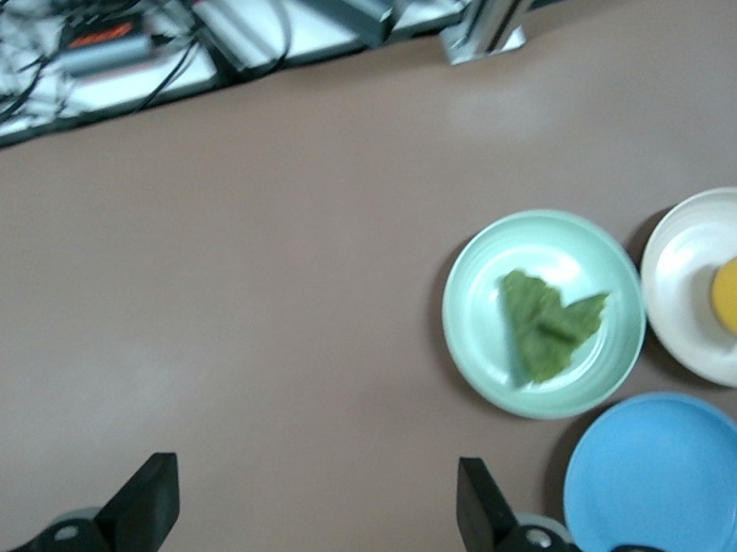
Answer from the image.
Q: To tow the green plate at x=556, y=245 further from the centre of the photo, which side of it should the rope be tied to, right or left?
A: right
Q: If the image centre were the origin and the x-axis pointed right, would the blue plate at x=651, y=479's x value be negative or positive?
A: positive
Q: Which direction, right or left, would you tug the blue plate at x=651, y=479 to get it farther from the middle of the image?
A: right
